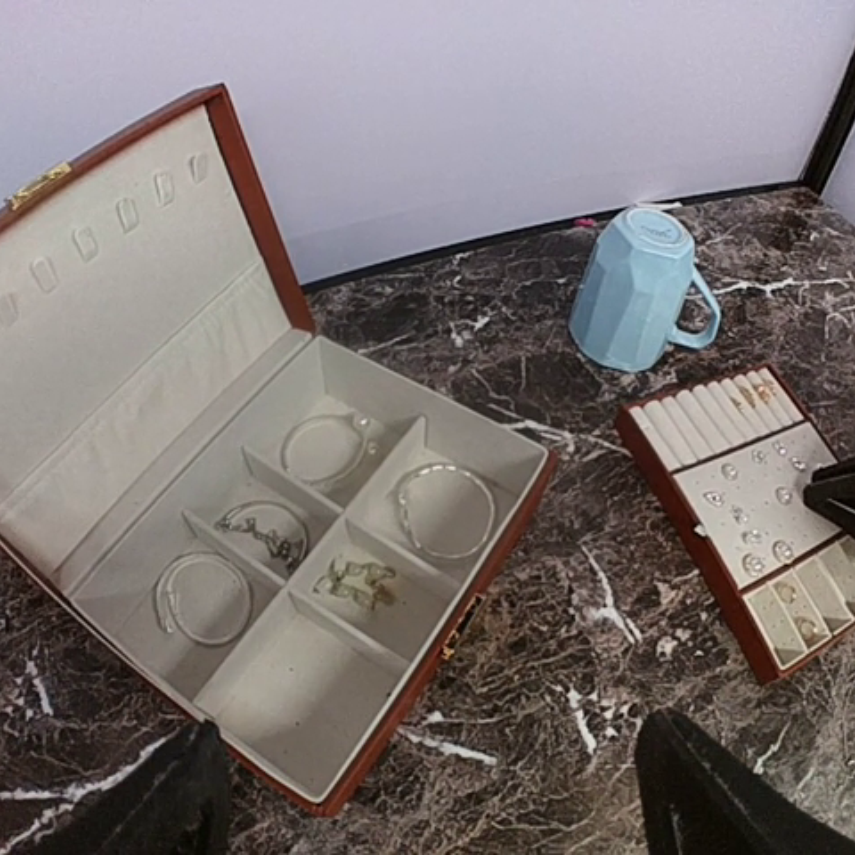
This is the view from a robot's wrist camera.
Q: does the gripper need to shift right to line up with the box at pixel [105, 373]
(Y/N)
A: N
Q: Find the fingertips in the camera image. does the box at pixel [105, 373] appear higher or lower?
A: higher
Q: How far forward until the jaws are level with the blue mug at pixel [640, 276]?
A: 34.3 cm
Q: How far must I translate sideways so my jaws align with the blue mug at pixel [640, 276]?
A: right: 14.7 cm
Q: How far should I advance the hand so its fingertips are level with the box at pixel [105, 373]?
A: 21.0 cm
